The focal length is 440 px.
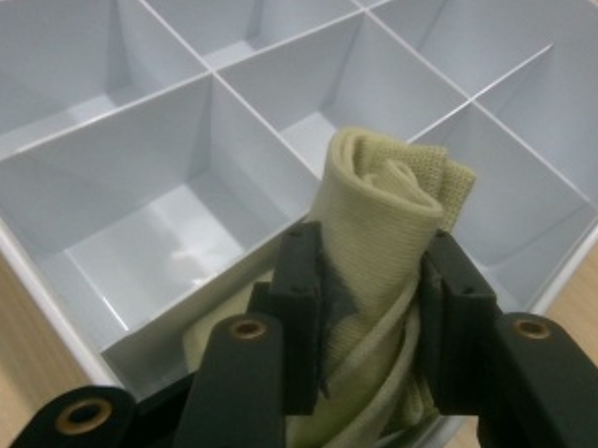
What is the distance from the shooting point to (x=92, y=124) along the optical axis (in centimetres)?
14.2

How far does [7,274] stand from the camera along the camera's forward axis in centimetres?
16.5

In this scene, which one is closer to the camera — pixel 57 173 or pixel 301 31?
pixel 57 173

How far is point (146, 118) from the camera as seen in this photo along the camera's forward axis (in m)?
0.15

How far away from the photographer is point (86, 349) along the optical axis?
7.7 cm

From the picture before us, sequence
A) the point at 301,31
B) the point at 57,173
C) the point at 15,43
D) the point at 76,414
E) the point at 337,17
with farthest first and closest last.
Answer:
the point at 301,31, the point at 337,17, the point at 15,43, the point at 57,173, the point at 76,414

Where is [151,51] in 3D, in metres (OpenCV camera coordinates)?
(-0.060, -0.070, 0.182)

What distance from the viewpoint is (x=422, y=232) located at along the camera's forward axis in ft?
0.27

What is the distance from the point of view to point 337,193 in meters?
0.09

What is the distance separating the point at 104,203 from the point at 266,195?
0.06m

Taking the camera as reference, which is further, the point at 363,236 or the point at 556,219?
the point at 556,219

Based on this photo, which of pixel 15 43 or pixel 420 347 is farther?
pixel 15 43

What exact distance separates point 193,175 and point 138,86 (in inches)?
2.04

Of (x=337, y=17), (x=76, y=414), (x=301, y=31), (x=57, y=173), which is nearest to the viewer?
(x=76, y=414)

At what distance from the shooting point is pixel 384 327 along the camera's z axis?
0.278ft

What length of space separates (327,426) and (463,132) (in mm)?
136

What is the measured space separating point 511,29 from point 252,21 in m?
0.13

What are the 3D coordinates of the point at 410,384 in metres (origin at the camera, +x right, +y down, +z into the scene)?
(0.022, 0.032, 0.087)

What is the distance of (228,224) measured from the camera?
0.19 m

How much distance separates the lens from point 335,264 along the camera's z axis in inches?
3.47

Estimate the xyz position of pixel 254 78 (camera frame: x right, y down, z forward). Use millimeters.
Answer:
(-17, -58, 176)

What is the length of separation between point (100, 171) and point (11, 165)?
0.097 ft

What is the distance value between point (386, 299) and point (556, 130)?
184mm
